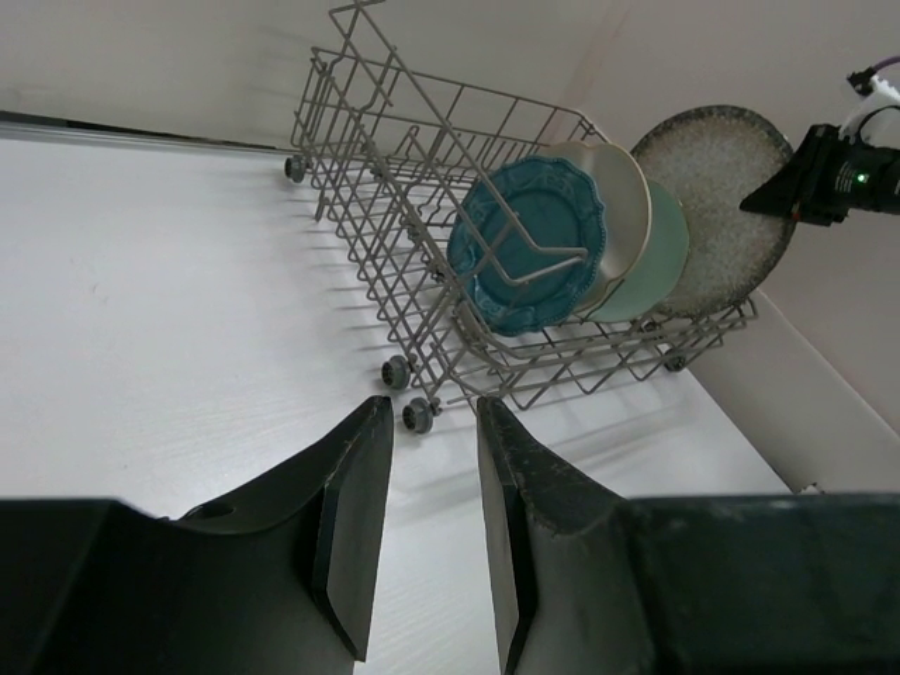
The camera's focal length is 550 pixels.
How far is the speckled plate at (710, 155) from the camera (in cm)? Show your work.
Actual span ≈ 25.1 cm
Edges: (705, 108), (737, 301)
Span in pixels = √((737 - 705)² + (301 - 108)²) = 196 px
Depth = focal length · actual span / span in pixels = 550 · 25.1 / 196 = 70.4 cm
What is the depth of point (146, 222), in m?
0.562
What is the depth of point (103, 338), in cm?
46.0
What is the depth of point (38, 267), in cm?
47.4
